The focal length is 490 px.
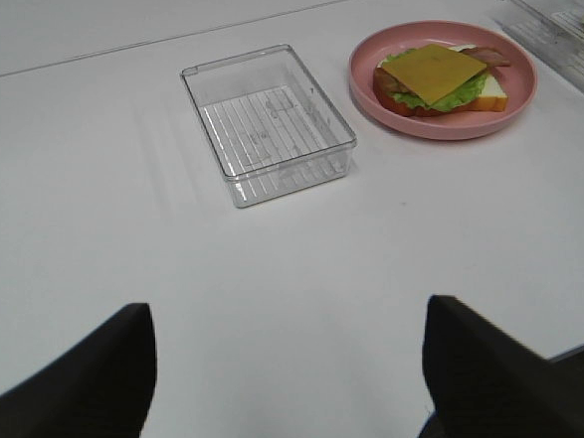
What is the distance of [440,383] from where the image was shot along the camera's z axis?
0.112 m

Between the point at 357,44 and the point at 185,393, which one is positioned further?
the point at 357,44

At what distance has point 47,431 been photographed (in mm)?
70

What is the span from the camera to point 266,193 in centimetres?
47.4

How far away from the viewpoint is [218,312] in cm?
40.4

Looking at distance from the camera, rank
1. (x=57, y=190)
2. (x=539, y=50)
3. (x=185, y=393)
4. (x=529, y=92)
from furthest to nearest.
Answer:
(x=539, y=50)
(x=529, y=92)
(x=57, y=190)
(x=185, y=393)

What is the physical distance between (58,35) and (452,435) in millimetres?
757

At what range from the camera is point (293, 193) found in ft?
1.597

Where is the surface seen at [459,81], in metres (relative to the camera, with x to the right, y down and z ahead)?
(0.183, -0.150, 0.538)

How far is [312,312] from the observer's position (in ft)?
1.316

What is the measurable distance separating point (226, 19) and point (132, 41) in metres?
0.137

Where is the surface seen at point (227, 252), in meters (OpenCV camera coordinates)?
(-0.058, 0.030, 0.442)

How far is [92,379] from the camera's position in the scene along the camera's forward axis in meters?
0.086

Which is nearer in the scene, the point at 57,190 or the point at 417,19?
the point at 57,190

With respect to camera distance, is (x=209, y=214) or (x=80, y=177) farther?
(x=80, y=177)

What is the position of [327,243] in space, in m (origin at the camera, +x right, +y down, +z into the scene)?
(0.032, 0.023, 0.445)

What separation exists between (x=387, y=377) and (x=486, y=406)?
28.8cm

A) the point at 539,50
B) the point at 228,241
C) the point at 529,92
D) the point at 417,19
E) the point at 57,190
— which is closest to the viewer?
the point at 228,241

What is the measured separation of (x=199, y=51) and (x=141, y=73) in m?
0.085

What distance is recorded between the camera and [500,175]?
0.493 metres

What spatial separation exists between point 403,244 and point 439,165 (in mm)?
112

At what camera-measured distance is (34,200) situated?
19.32 inches

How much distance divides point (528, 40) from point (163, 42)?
486 millimetres
